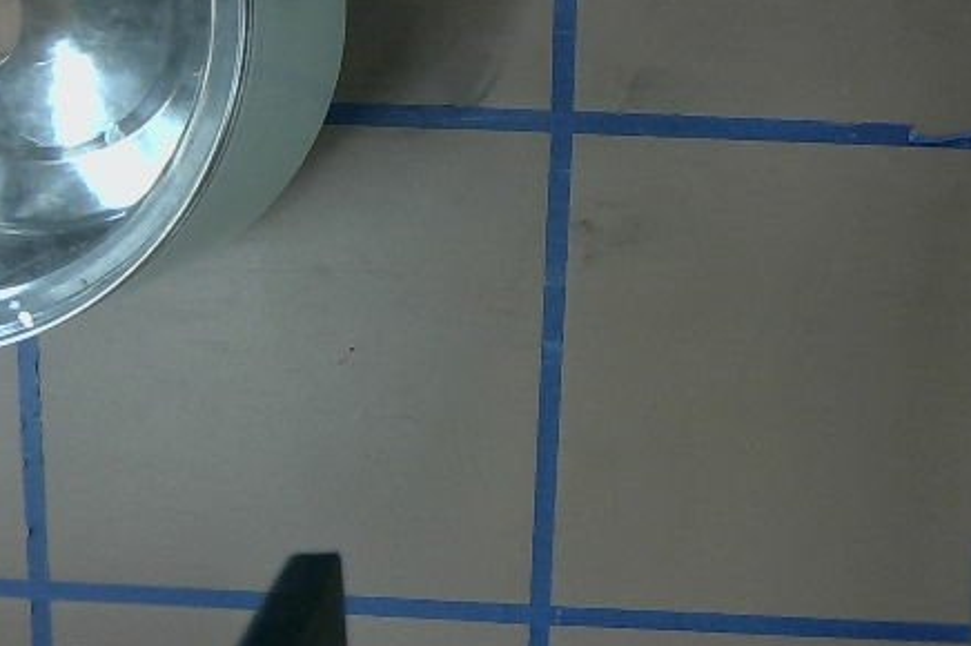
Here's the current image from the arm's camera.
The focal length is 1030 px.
The pot @ (x=295, y=79): lateral and vertical shift needed to align the TCP? Use centimeters. Roughly is fine. Answer: 11 cm to the left, 8 cm up.
Robot self-check: advance 10 cm in gripper direction; still short of the pot @ (x=295, y=79)? Yes or no? Answer: Yes.
